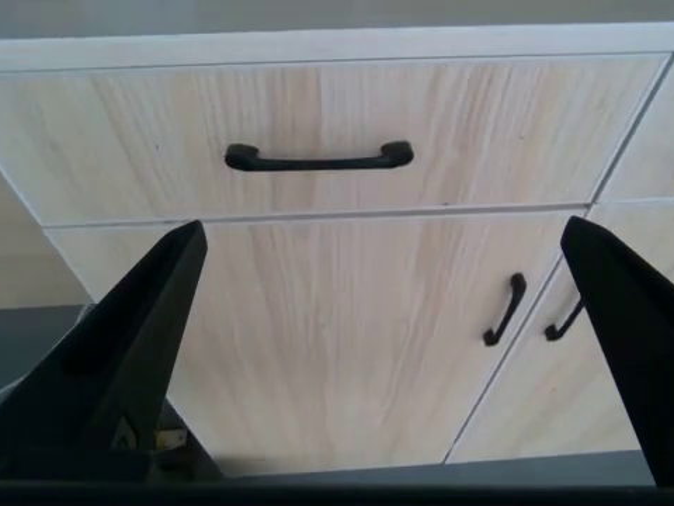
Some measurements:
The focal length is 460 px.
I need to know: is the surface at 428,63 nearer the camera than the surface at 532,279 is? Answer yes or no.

yes

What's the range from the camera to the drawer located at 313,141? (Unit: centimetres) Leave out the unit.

34.1

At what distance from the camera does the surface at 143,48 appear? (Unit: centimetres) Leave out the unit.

28.0

